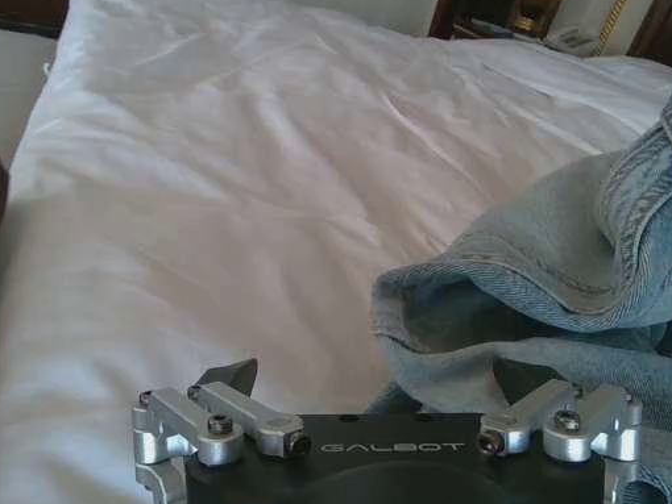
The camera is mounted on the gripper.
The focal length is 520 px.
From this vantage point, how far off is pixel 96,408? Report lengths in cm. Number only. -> 22.2
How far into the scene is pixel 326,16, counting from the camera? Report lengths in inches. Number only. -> 53.6
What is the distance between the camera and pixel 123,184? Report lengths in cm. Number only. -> 40.4
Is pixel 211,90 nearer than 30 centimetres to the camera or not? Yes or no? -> no
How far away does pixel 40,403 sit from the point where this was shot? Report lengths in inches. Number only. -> 8.6
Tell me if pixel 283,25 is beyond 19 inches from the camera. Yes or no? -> yes
